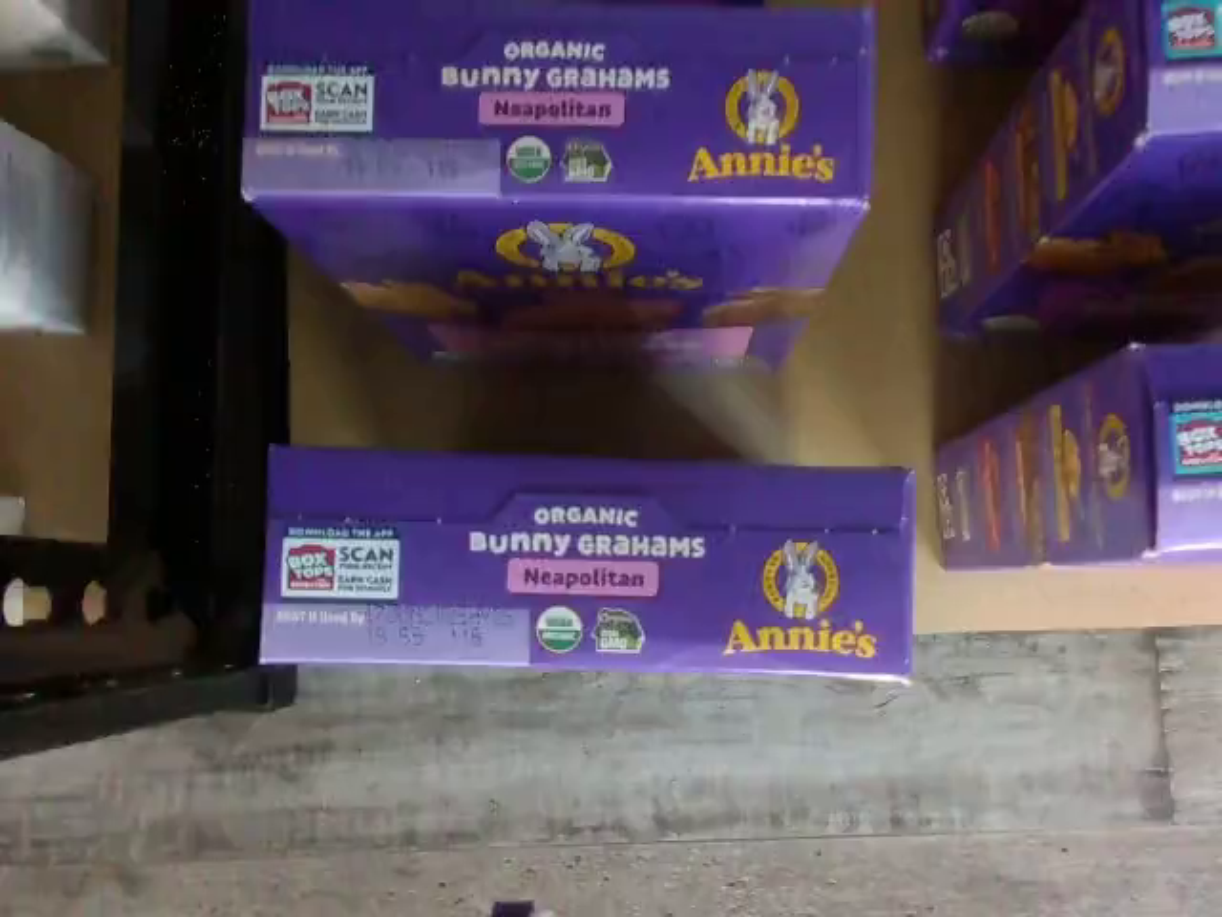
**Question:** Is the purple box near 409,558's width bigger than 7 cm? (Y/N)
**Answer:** N

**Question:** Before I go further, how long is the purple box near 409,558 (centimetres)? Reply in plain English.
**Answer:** I'd put the purple box near 409,558 at 13.5 cm.

